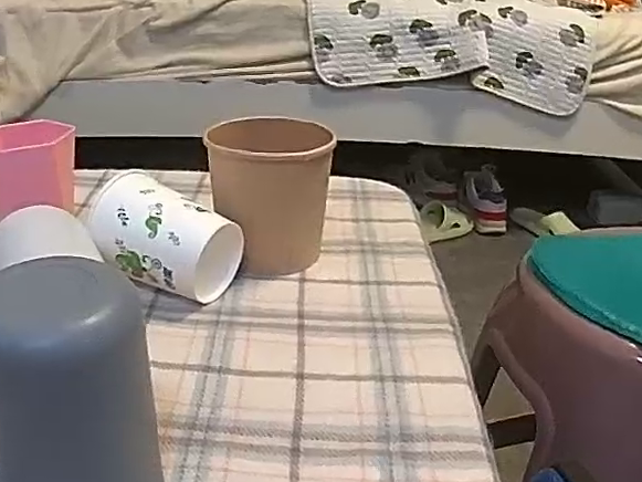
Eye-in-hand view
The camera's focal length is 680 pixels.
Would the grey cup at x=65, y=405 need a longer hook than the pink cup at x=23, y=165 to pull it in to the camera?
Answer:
no
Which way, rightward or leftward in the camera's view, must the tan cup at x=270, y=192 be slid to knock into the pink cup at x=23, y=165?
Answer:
leftward
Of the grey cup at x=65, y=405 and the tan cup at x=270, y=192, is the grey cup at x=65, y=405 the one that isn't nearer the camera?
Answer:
no
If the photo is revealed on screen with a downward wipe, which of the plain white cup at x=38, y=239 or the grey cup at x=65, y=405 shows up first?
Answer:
the plain white cup
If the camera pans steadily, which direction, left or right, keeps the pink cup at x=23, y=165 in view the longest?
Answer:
left
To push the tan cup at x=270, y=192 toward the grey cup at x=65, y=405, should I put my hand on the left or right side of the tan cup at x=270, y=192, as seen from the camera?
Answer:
right
